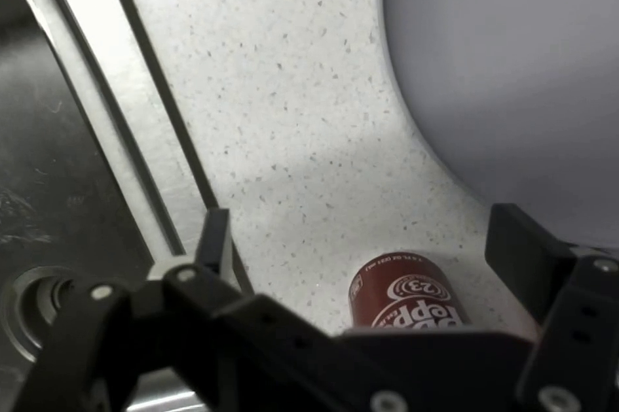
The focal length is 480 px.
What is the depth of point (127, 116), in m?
0.256
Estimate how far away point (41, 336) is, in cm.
47.7
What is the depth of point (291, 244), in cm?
27.2
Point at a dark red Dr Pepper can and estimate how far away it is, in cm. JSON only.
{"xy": [403, 296], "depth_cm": 22.2}
